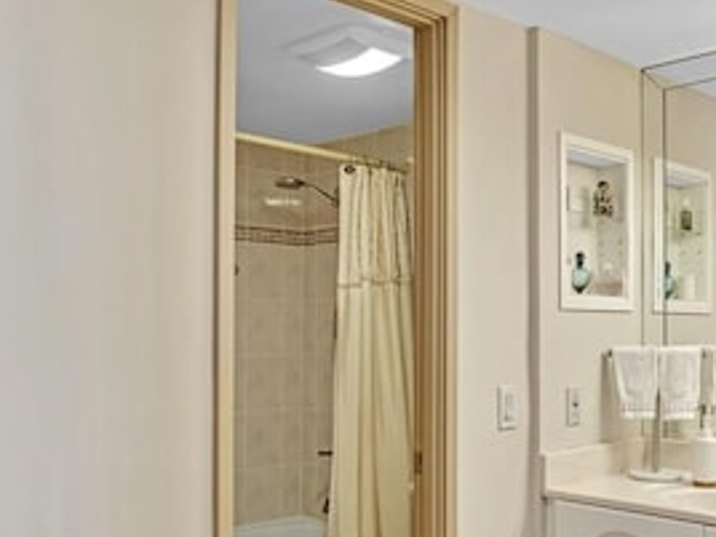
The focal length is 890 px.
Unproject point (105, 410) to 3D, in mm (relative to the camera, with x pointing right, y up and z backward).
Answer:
(-462, -264, -1648)

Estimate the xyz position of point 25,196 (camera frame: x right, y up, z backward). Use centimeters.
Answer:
(-57, 12, -159)

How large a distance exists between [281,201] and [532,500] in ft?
6.82

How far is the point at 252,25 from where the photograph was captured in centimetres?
264

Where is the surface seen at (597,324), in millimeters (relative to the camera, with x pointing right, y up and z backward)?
(724, -173, -2656)

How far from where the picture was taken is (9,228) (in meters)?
1.57

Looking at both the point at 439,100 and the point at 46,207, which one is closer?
the point at 46,207

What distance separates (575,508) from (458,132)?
1070mm

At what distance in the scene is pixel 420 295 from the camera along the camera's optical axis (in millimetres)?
2332

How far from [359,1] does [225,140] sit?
0.58 meters

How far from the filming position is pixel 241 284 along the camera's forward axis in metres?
3.93

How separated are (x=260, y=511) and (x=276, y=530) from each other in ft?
0.36

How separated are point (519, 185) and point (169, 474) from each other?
1.30 m

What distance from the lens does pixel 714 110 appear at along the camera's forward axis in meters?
2.76

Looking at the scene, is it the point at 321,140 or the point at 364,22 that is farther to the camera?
the point at 321,140

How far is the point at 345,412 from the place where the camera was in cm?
354

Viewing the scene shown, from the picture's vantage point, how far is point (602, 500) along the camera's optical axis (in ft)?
7.62

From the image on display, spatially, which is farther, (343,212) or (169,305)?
(343,212)

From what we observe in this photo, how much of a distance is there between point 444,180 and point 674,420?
1.11 meters

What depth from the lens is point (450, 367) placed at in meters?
2.28

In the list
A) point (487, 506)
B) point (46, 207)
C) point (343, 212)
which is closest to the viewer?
point (46, 207)

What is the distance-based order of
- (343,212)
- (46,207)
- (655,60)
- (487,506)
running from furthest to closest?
(343,212) > (655,60) > (487,506) > (46,207)

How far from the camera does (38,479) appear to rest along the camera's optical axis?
156 centimetres
